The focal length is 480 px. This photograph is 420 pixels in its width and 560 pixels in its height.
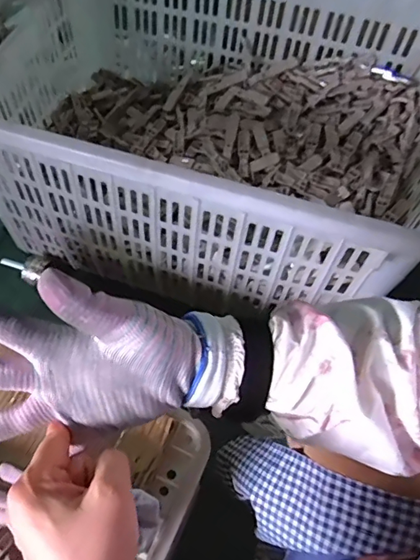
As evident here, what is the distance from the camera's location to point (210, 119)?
99.7 cm

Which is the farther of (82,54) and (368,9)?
(82,54)

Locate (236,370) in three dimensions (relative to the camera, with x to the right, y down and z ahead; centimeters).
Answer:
(1.7, 6.4, 32.8)

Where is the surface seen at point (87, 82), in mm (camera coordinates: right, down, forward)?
(-300, -468, 1168)

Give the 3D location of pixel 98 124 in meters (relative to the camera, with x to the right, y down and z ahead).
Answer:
(-0.248, -0.334, 1.053)

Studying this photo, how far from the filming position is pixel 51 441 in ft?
0.96

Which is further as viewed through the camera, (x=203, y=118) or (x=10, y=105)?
(x=203, y=118)

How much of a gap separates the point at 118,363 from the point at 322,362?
0.14m

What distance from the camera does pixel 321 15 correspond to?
3.100 feet

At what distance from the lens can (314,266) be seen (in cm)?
71.3

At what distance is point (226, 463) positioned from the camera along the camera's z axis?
1.883 ft

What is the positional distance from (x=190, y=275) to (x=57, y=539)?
0.60 m

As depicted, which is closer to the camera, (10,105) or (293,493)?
(293,493)

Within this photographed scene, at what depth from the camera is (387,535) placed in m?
0.41

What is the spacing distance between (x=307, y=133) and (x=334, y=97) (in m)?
0.08

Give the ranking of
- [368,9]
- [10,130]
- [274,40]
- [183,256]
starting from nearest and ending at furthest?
1. [10,130]
2. [183,256]
3. [368,9]
4. [274,40]

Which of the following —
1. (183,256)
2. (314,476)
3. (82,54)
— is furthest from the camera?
(82,54)

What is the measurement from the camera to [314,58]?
1004 millimetres

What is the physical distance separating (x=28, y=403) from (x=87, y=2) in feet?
3.31

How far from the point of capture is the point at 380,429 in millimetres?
324

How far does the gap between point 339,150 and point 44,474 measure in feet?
2.67

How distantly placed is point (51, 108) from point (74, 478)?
3.123 feet

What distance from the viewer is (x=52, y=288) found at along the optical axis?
0.26 metres
